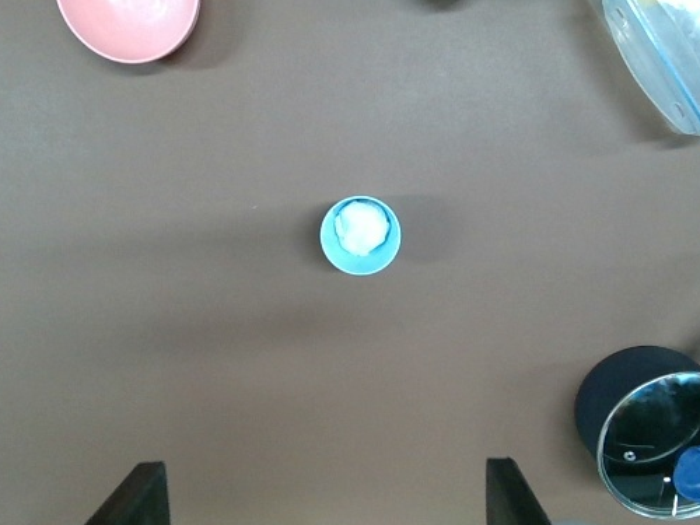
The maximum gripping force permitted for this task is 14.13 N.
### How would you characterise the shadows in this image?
Soft and diffuse

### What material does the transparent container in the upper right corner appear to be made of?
Clear plastic

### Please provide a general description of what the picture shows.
A gripper's dark fingertips appear at the bottom edge above a grey-brown surface holding a small blue cup with white contents, a pink dish, a clear container and a dark cylindrical object with a glossy top.

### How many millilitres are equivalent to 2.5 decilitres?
250 millilitres

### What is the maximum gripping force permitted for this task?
14.13 N

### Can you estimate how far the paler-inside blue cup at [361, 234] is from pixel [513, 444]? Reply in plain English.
The vector from pixel [513, 444] to the paler-inside blue cup at [361, 234] has a length of 32.3 cm.

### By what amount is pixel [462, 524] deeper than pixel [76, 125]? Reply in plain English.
Pixel [462, 524] is farther from the camera than pixel [76, 125] by 9.5 cm.

